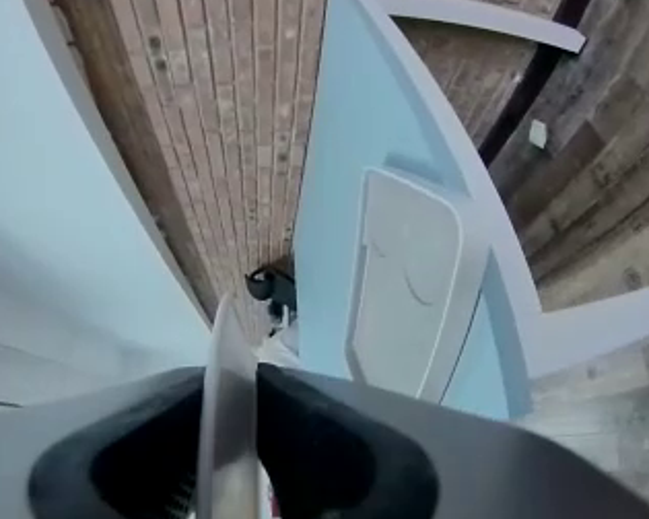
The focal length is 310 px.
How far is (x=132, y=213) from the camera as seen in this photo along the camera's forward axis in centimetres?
105.3

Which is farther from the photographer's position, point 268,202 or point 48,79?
point 268,202

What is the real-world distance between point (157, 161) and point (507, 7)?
1233mm

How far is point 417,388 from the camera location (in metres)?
0.299

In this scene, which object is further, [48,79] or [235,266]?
[235,266]

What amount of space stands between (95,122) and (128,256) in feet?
2.778

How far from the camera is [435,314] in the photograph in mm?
271

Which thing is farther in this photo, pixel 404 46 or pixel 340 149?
pixel 340 149

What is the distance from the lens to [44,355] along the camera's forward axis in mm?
2254

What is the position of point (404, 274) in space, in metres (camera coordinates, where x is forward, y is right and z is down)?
(0.336, 0.084, 0.017)

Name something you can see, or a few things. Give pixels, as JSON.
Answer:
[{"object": "plate", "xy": [225, 474]}]

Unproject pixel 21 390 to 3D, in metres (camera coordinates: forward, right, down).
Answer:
(1.931, -2.610, 1.328)

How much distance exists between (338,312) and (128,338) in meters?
3.521

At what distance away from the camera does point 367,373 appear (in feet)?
1.527

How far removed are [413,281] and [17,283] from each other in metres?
2.682

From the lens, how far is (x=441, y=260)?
0.855ft

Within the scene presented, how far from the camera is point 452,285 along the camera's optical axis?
0.248 metres

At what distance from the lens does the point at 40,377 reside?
2.201 meters
